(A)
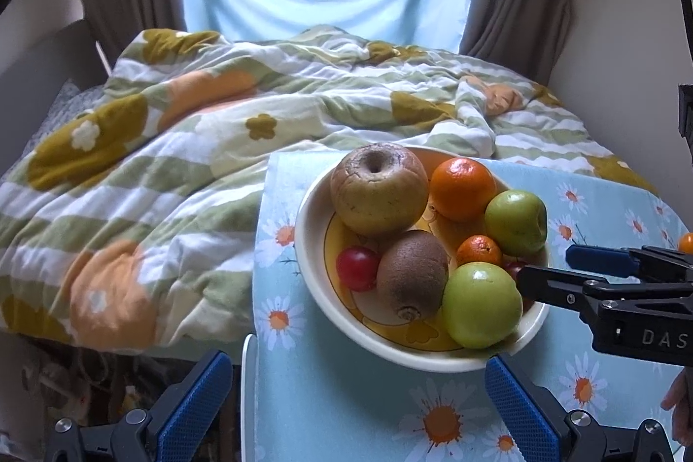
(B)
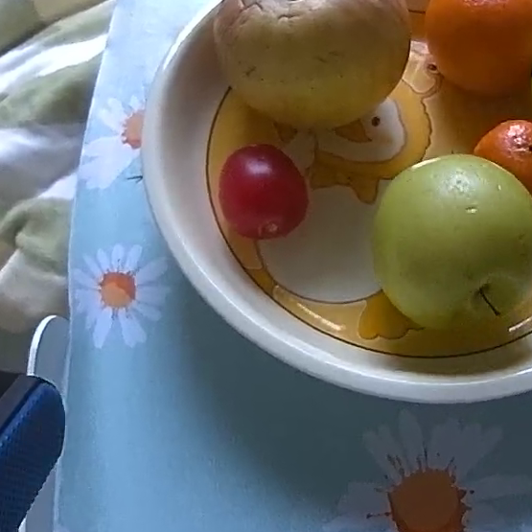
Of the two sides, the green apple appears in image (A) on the right.
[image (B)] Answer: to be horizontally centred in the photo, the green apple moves left.
